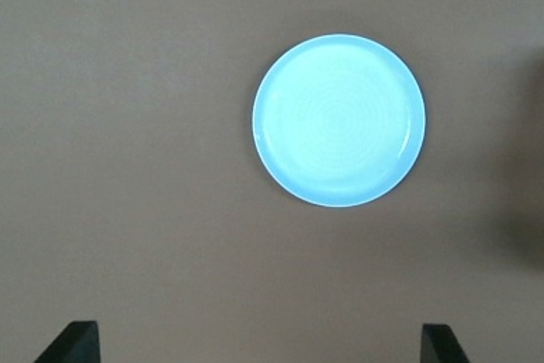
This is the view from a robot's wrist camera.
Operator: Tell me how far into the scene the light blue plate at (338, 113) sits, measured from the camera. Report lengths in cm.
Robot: 60.1 cm.
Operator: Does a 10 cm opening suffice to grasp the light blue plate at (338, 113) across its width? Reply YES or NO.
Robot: NO.
